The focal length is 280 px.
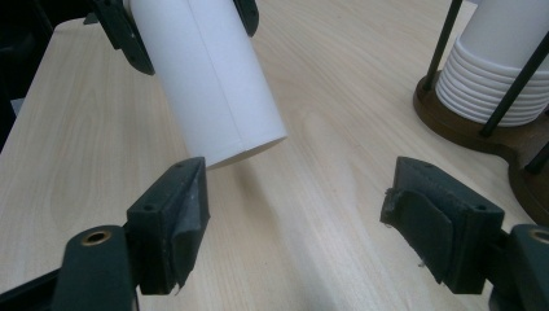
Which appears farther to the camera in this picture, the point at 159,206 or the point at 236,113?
the point at 236,113

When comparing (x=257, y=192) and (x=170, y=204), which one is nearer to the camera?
(x=170, y=204)

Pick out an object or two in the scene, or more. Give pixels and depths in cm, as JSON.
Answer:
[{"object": "cup", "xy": [214, 83], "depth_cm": 13.1}, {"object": "holder", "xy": [473, 130], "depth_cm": 20.9}]

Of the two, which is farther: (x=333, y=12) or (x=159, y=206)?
(x=333, y=12)

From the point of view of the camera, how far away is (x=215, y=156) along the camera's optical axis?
135mm

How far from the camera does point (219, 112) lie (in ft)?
0.433

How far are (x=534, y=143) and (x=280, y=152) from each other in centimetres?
17.9

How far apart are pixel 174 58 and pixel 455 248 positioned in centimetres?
13.0

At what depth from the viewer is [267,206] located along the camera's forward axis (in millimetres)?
186

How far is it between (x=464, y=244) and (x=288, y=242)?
0.366 feet

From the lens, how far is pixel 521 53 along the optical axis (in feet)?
0.576

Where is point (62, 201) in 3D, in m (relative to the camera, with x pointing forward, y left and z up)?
(0.198, 0.150, -0.032)

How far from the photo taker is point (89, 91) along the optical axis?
29.6cm

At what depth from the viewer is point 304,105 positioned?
0.856ft

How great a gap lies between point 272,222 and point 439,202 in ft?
0.382

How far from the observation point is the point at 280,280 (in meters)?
0.153

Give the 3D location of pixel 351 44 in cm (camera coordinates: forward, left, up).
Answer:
(34.0, -9.5, 13.6)

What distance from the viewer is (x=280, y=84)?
0.287 metres
